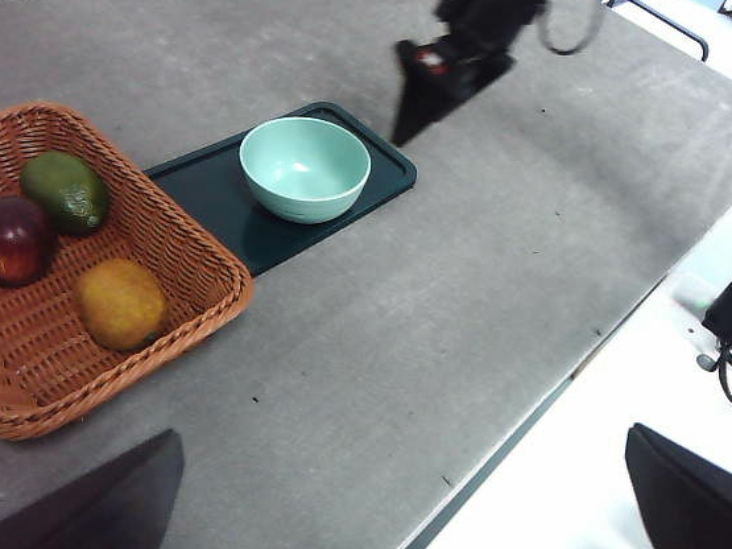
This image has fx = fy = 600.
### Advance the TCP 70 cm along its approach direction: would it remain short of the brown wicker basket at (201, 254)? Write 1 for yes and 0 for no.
0

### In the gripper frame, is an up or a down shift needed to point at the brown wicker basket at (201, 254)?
The gripper should go down.

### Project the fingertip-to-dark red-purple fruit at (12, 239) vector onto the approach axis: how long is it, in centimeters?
Approx. 32.1 cm.

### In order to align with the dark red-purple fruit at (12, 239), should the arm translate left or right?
Left, that's it.

